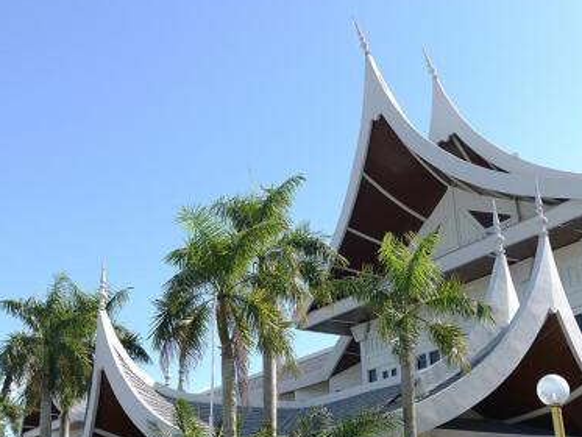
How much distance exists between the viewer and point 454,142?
28.8 meters

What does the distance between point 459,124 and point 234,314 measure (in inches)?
607

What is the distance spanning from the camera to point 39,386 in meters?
24.7

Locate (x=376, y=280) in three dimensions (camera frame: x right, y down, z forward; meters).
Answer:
(1.60, 1.15, 15.15)

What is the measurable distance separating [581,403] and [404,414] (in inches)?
239

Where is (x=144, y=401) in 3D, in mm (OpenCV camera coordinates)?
(-3499, 4373, 19265)

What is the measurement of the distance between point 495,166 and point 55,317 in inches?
581

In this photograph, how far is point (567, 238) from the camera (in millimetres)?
24236

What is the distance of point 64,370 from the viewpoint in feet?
78.9

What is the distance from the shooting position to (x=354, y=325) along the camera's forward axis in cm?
3199

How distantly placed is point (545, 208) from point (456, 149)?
19.4 feet

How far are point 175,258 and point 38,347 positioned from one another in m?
10.5

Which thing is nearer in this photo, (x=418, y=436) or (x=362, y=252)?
(x=418, y=436)

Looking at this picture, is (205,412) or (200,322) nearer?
(200,322)

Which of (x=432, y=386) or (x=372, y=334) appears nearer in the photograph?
(x=432, y=386)

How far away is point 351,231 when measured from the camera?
2972 cm

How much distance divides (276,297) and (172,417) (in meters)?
4.52

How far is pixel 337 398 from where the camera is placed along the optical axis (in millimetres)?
20910

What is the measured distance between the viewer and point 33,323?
25.0 metres

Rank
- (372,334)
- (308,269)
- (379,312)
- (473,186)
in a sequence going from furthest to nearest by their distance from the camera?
(372,334) > (473,186) > (308,269) > (379,312)

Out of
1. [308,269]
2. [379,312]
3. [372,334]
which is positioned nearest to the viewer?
[379,312]

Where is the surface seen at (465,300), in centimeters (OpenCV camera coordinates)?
(316, 148, 1474)

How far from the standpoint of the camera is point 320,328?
1277 inches
